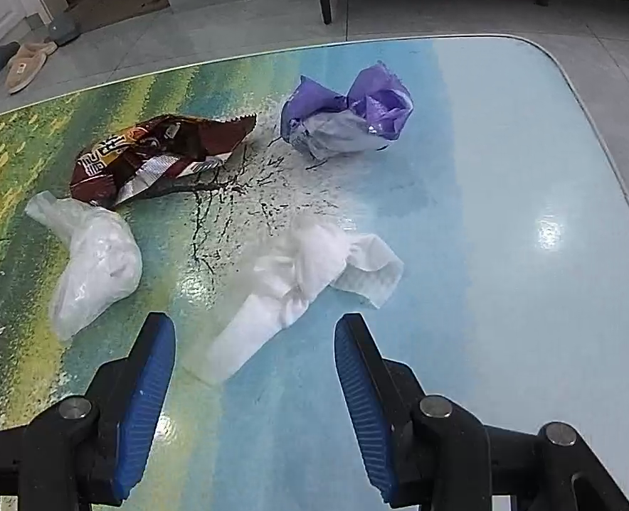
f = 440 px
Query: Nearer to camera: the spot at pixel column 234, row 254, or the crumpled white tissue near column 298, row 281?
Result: The crumpled white tissue near column 298, row 281
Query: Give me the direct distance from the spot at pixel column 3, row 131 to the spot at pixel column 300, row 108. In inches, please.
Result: 11.8 inches
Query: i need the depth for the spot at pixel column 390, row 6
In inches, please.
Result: 48.5 inches
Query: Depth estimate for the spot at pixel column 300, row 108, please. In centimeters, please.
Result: 20.4 centimeters
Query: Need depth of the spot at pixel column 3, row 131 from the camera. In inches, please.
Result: 12.4 inches
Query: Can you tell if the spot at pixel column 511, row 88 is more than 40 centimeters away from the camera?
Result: No
